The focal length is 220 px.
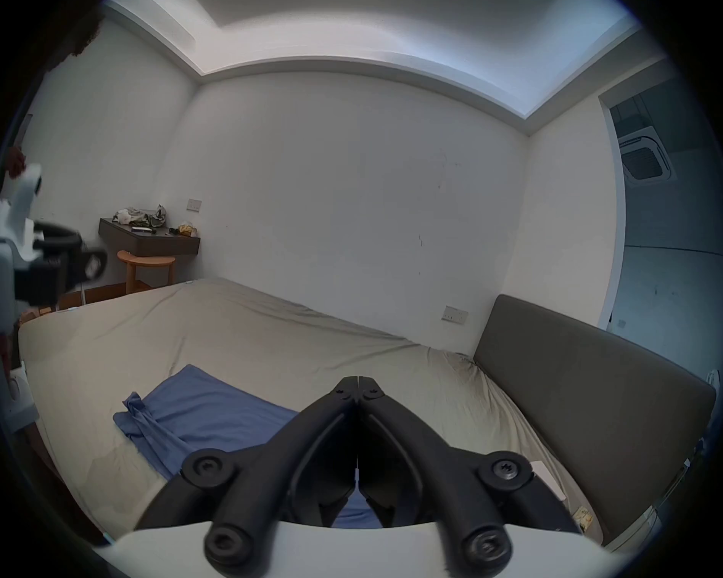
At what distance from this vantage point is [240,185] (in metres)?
1.322

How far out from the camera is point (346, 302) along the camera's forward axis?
55.20 inches

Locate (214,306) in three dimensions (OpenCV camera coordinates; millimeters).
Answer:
(-761, 93, 950)

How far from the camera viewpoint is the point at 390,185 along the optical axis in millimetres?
1276

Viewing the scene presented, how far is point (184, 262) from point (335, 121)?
5.444 ft

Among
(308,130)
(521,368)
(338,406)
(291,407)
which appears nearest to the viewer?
(338,406)

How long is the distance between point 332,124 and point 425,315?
1.480 m

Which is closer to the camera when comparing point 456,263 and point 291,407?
point 291,407

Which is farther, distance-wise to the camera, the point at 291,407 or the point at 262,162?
the point at 262,162

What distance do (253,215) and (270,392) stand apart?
4.076 feet

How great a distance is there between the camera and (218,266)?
142.3 centimetres

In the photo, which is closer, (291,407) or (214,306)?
(291,407)

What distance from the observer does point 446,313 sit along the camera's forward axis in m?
1.375

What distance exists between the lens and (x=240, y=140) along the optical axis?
4.148 ft

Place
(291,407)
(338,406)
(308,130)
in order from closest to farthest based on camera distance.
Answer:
1. (338,406)
2. (291,407)
3. (308,130)

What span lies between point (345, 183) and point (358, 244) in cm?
40.8

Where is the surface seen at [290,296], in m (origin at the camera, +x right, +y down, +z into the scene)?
(-0.482, 0.051, 1.419)

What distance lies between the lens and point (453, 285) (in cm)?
134.6

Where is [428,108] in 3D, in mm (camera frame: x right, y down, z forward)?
(487, -1307, 1164)

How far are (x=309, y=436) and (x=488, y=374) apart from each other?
139.9 centimetres

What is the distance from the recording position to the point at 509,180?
1205mm

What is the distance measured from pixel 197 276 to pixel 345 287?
1.250 meters

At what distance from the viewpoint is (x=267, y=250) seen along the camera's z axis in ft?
4.535
